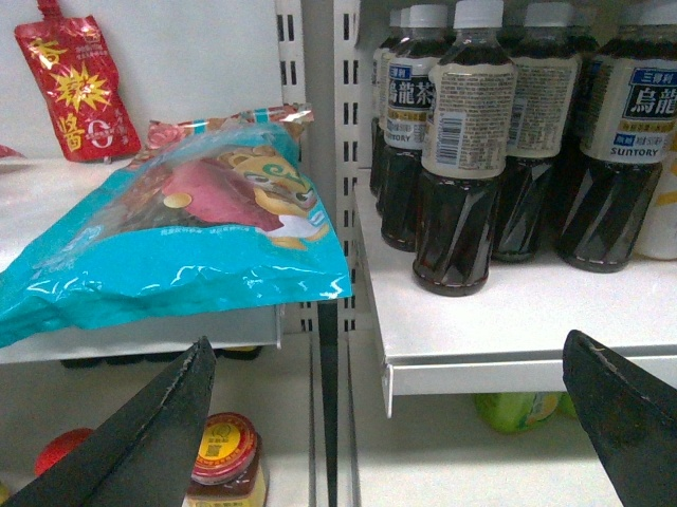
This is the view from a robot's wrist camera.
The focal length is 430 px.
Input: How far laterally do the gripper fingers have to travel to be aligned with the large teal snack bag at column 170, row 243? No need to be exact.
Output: 11 centimetres left
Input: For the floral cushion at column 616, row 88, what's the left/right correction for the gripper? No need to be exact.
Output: I don't see the floral cushion anywhere in the frame.
